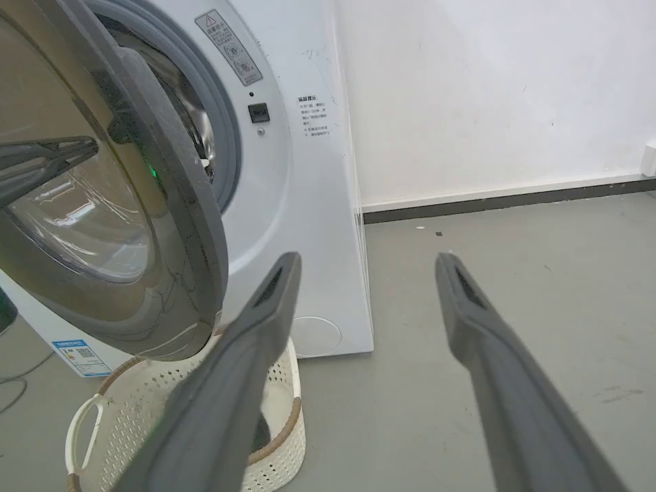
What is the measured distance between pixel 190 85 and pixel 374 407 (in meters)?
0.55

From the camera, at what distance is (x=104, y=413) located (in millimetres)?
502

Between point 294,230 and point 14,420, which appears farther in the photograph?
point 14,420

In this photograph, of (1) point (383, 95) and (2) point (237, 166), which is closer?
(2) point (237, 166)

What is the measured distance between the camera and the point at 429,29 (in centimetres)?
74.1

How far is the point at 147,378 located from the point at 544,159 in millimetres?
1070

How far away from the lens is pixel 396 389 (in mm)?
585

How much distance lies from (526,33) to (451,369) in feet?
2.57

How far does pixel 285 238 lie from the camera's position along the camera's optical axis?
48.9 centimetres

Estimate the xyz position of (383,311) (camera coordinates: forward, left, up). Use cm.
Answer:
(74.0, -12.4, -14.7)

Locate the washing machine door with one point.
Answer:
(195, 226)

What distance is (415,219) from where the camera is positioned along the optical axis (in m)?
1.03

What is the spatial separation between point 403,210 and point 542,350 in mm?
539

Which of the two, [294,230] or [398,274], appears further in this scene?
[398,274]

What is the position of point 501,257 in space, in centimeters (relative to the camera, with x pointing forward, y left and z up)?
(81.1, -44.5, -3.0)

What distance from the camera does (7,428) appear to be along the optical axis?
2.219ft

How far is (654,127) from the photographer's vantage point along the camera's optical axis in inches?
32.05

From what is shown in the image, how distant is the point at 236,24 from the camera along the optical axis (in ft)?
1.16
